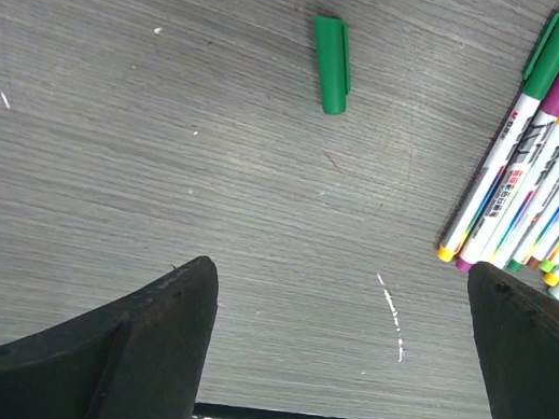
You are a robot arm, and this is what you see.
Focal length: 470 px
Q: what depth is pixel column 183, row 291 at
A: 12.2 cm
Q: what depth is pixel column 248, row 403 at
A: 31.5 cm
Q: what depth is pixel column 176, row 157 at
A: 22.5 cm
